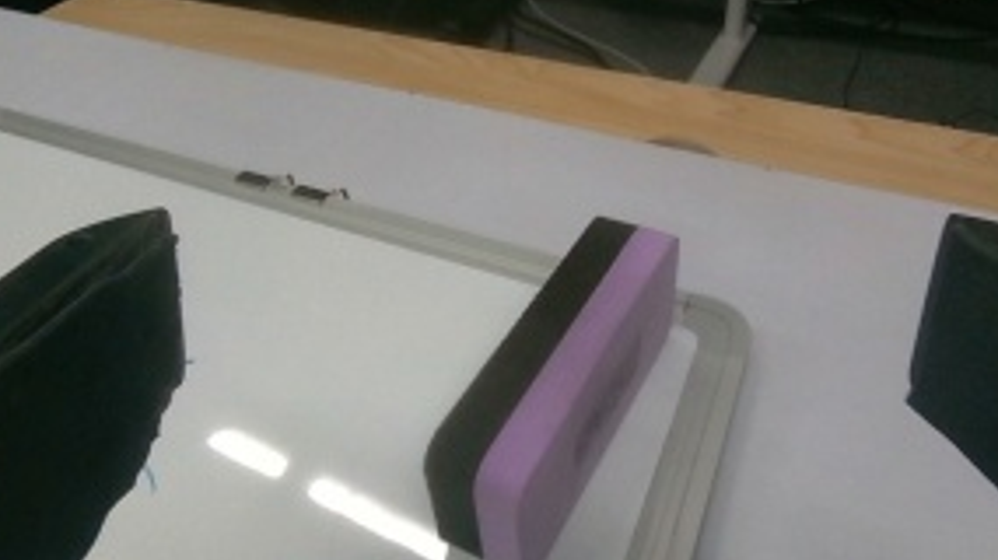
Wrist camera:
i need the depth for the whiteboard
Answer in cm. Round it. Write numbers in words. thirty centimetres
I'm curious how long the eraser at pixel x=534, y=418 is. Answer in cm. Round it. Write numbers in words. eleven centimetres
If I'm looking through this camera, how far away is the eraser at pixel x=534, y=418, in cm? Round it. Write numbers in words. nineteen centimetres
